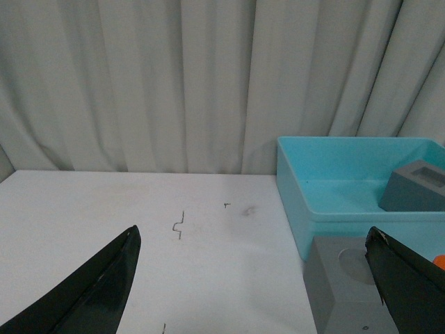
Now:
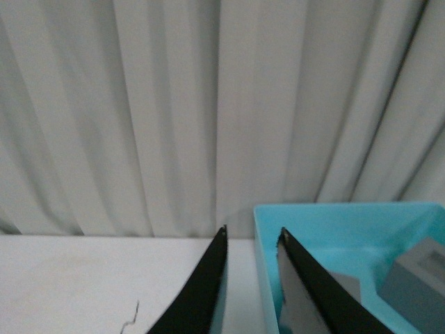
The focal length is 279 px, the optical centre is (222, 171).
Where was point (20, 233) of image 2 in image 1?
[73, 169]
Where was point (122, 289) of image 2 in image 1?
[169, 204]
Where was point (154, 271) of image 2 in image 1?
[193, 192]
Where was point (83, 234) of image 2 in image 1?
[127, 170]
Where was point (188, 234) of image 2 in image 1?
[218, 170]
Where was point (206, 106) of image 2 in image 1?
[243, 46]
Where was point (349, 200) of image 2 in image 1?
[355, 136]
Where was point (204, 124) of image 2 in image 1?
[241, 61]
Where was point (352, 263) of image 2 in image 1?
[358, 189]
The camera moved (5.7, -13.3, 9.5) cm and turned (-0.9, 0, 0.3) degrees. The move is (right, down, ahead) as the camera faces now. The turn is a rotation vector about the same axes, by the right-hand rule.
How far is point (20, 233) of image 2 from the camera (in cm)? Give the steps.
Same point in image 1: (73, 169)
Lens distortion: small
Without the rotation = (73, 169) rotated by (0.9, 0, -0.3) degrees = (73, 165)
Disparity in y = 165 − 233 = -68 px
Pixels from centre = 165 − 171 = -6 px
Depth = (focal length × move down − pixels from centre × move ahead) ÷ disparity = (279 × (-13.3) − (-6) × 9.5) ÷ (-68) = (-3710.7 − (-57)) ÷ (-68) = -3653.7 ÷ (-68) = 53.7 cm
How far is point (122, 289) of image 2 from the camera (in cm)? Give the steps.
Same point in image 1: (169, 204)
Lens distortion: small
Without the rotation = (169, 204) rotated by (0.9, 0, -0.3) degrees = (169, 200)
Disparity in y = 200 − 289 = -89 px
Pixels from centre = 200 − 171 = 29 px
Depth = (focal length × move down − pixels from centre × move ahead) ÷ disparity = (279 × (-13.3) − 29 × 9.5) ÷ (-89) = (-3710.7 − 275.5) ÷ (-89) = -3986.2 ÷ (-89) = 44.8 cm
